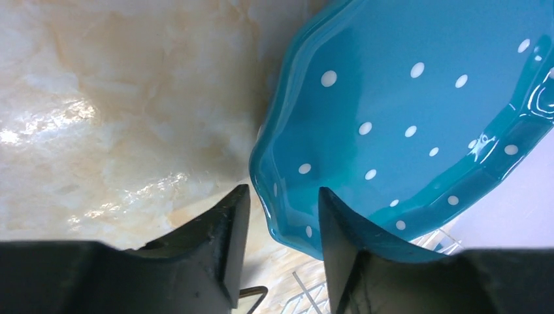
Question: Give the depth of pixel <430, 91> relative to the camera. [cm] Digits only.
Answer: 14.5

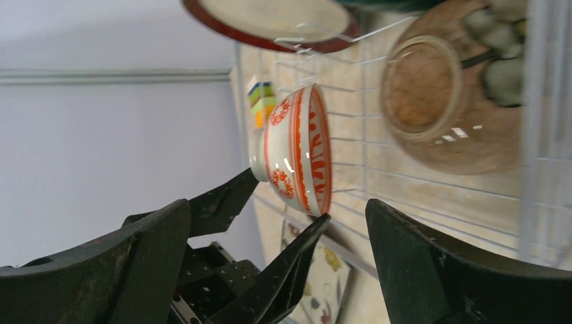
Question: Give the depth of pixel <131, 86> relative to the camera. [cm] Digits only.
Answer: 84.4

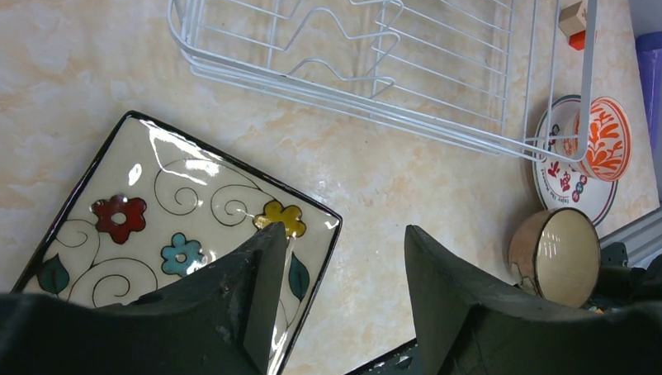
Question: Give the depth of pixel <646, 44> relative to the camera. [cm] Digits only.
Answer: 61.9

